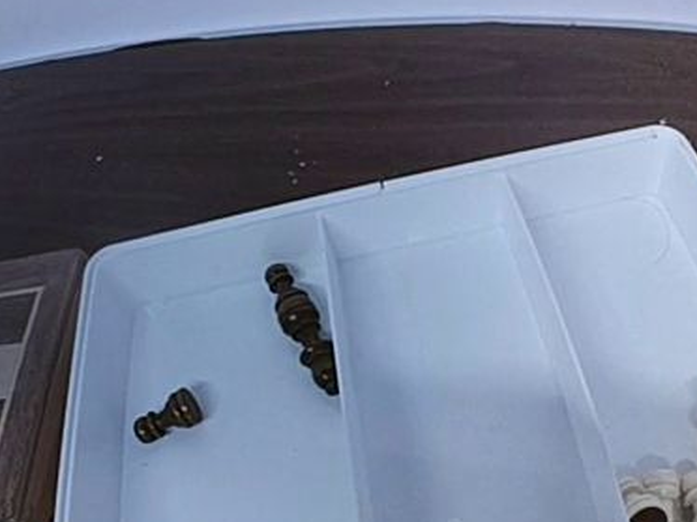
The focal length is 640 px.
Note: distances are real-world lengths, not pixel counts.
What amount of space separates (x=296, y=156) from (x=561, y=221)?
14.9cm

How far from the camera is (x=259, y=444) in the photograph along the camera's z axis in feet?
0.78

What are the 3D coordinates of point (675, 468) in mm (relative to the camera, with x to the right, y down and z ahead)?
(118, 73, 199)

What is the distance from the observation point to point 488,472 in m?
0.21

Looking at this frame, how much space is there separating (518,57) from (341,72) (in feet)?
0.37

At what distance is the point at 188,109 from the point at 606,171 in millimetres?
265

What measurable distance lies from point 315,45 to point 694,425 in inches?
13.17

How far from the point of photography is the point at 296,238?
0.28 meters

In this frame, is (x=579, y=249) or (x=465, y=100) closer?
(x=579, y=249)

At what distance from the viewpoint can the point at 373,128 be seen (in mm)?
351

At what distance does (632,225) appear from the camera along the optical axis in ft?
0.88

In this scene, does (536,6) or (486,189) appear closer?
(486,189)

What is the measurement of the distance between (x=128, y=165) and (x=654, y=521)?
0.34 meters

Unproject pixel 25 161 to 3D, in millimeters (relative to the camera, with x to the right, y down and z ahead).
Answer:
(-229, -72, 409)

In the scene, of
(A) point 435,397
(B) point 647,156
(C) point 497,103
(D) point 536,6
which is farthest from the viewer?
(D) point 536,6

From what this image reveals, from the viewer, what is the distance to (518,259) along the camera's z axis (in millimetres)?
266

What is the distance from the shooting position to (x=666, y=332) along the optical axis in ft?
0.77

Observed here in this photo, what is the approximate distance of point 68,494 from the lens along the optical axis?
0.20 meters

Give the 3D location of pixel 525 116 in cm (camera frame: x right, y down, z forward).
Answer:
(9.8, -7.9, 33.6)

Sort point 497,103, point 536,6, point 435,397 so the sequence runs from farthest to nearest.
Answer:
point 536,6, point 497,103, point 435,397

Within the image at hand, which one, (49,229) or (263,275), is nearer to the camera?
(263,275)

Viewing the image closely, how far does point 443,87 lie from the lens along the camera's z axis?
0.36 m

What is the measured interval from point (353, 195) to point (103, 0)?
0.36 m
